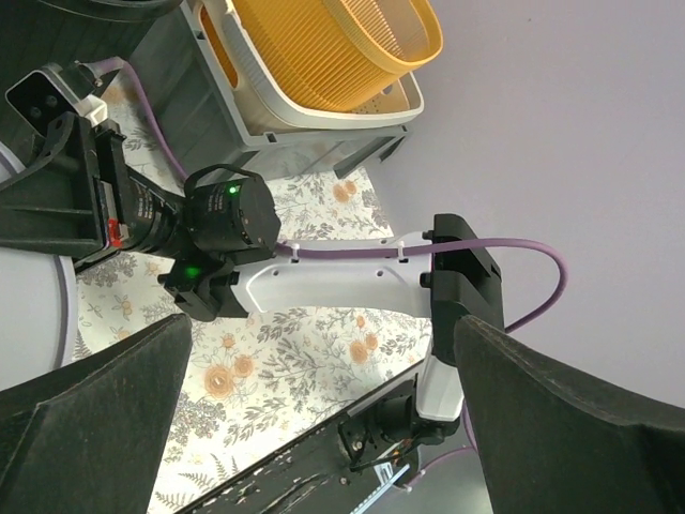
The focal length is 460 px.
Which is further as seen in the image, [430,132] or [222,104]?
[430,132]

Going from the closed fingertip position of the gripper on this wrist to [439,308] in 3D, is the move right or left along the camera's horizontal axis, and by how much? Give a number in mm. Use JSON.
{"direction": "right", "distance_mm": 82}

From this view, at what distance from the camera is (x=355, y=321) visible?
778mm

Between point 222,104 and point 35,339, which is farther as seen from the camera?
point 222,104

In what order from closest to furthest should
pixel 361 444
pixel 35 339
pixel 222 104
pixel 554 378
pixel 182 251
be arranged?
pixel 554 378 → pixel 35 339 → pixel 182 251 → pixel 222 104 → pixel 361 444

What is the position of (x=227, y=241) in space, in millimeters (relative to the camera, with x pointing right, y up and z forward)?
(-91, 12, 359)

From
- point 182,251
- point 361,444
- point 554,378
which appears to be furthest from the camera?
point 361,444

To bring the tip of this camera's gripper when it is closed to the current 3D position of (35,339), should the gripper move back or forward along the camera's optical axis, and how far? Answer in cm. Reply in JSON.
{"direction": "forward", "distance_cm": 11.5}

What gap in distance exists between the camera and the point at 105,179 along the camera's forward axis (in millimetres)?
308

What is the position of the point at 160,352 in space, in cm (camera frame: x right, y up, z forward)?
(-4.9, -2.6, 12.1)

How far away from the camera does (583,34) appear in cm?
74.4

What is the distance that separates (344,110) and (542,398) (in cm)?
56.9

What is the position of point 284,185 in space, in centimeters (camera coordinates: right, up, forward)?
(-10.0, 12.1, 78.2)

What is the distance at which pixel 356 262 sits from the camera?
1.298ft

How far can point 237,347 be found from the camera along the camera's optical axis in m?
0.602

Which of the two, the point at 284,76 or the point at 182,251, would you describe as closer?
the point at 182,251

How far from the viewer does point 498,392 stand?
0.112 meters

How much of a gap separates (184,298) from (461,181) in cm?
65.0

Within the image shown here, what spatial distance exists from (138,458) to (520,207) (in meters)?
0.845

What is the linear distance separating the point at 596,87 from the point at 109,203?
2.481 feet

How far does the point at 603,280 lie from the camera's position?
78.9 cm

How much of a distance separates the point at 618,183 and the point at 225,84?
62.7 centimetres

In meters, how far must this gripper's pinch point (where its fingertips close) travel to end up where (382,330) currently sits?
0.685

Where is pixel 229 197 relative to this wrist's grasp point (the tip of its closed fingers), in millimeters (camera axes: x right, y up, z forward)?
(-79, 65, 197)

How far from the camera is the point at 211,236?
35.9cm

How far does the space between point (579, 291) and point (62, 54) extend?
32.20 inches

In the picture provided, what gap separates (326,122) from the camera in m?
0.591
